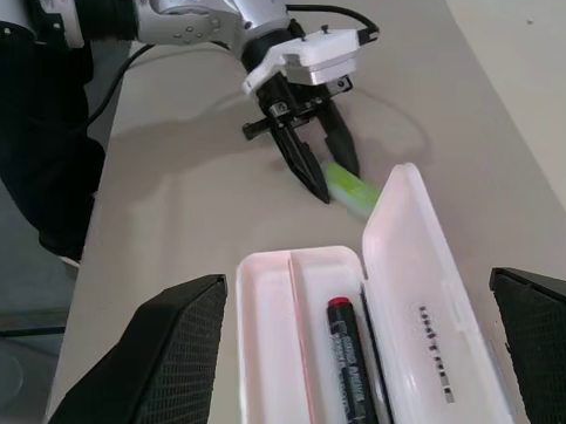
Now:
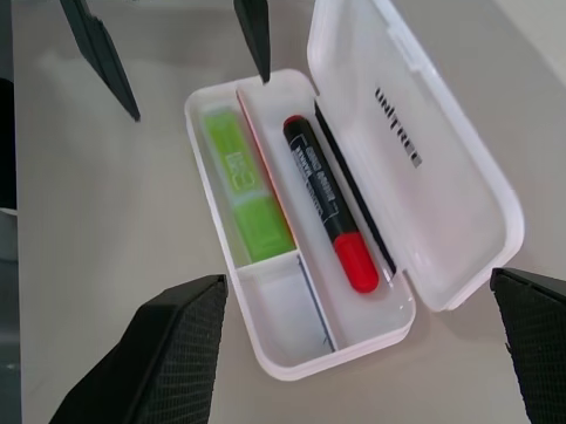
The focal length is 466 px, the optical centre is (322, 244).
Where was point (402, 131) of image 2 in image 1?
[439, 360]
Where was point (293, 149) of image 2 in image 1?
[332, 333]
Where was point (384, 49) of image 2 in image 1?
[435, 283]
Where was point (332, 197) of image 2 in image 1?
[361, 397]
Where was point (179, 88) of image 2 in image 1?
[238, 238]
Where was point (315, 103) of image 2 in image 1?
[362, 287]
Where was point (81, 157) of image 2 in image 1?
[133, 295]
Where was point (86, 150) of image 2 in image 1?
[139, 288]
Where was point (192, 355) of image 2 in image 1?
on the gripper
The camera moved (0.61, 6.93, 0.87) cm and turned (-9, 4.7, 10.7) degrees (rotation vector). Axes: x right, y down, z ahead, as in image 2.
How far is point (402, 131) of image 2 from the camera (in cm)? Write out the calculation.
Match in image 1: (439, 360)
Lens distortion: small
Corrected for the turn = (439, 360) rotated by (9, -4.7, -10.7) degrees = (409, 265)
Parallax in y = 265 - 131 = 134 px
Pixels from centre = 265 - 244 = 21 px
Depth = (focal length * move down - pixels from centre * move ahead) / parallax = (466 * 6.93 - 21 * 0.87) / 134 = (3229.38 - 18.27) / 134 = 3211.11 / 134 = 24.0 cm
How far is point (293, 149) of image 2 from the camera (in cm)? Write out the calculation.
Match in image 1: (332, 333)
Lens distortion: small
Corrected for the turn = (332, 333) rotated by (9, -4.7, -10.7) degrees = (303, 259)
Parallax in y = 259 - 149 = 110 px
Pixels from centre = 259 - 244 = 15 px
Depth = (focal length * move down - pixels from centre * move ahead) / parallax = (466 * 6.93 - 15 * 0.87) / 110 = (3229.38 - 13.05) / 110 = 3216.33 / 110 = 29.2 cm
